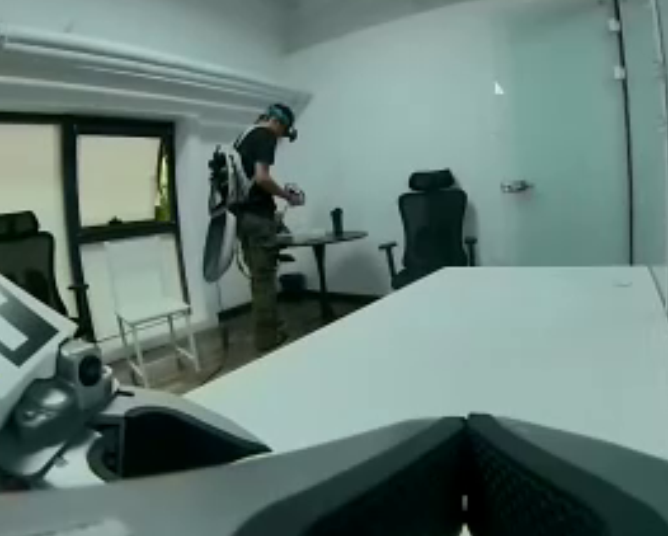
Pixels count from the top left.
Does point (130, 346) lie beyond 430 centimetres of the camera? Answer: nope
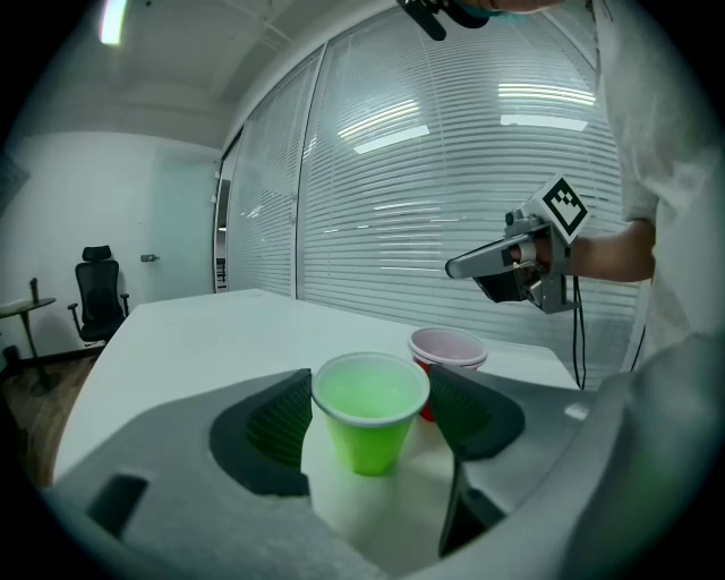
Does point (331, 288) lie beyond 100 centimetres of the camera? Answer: nope
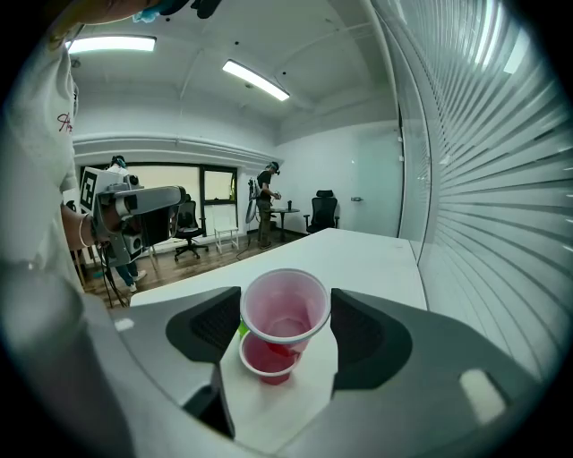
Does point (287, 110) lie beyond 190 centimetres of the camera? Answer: yep
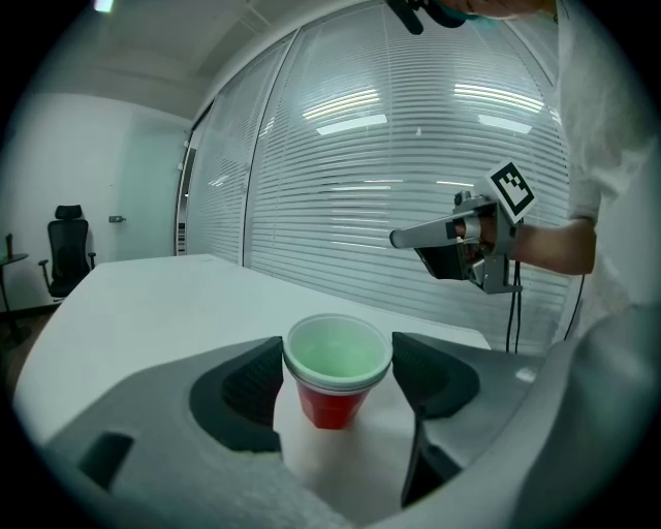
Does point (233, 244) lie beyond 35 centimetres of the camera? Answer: yep
